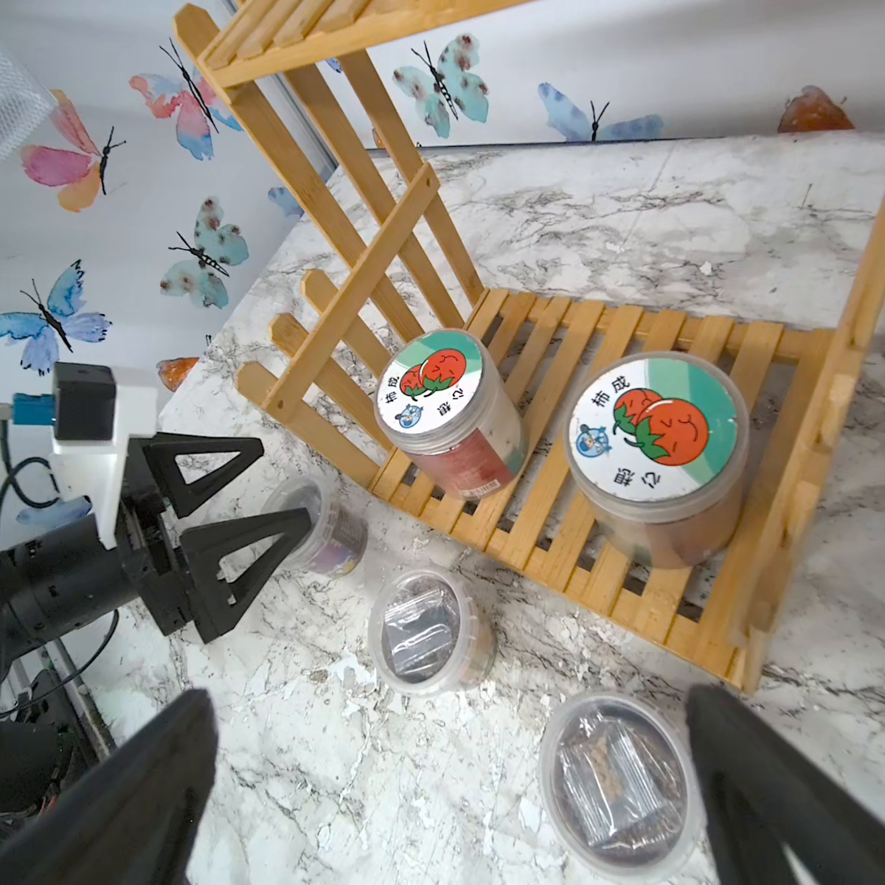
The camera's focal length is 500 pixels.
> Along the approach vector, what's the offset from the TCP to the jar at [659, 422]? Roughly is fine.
6 inches along the approach axis.
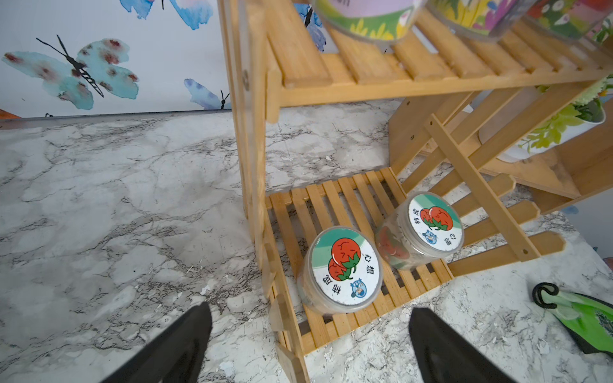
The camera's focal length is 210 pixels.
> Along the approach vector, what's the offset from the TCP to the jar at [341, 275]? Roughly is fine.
4 inches along the approach axis.
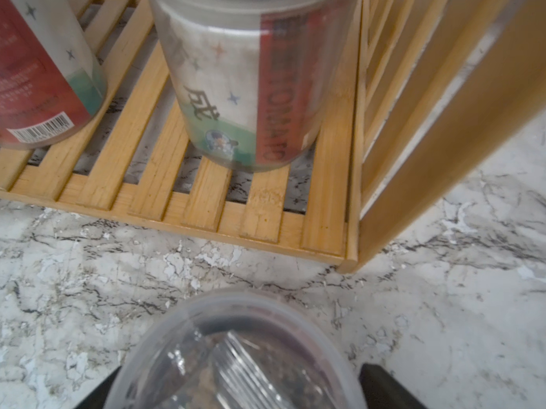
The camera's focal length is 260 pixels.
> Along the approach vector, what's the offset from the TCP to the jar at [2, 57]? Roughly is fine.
3 inches along the approach axis.
